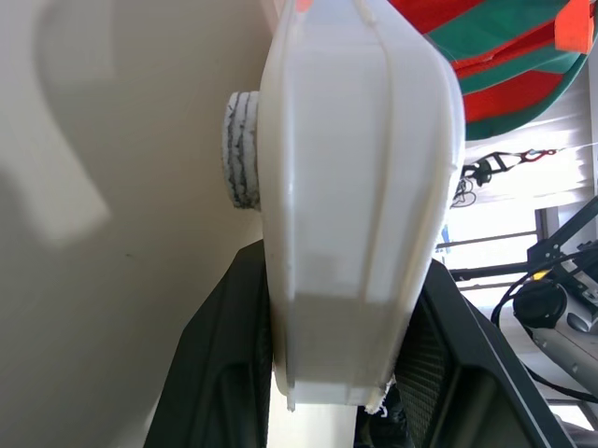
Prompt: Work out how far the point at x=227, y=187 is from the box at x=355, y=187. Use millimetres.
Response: Approximately 23 millimeters

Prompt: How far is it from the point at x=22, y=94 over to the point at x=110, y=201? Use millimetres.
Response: Approximately 24 millimeters

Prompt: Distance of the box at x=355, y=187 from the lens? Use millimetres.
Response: Approximately 57 millimeters

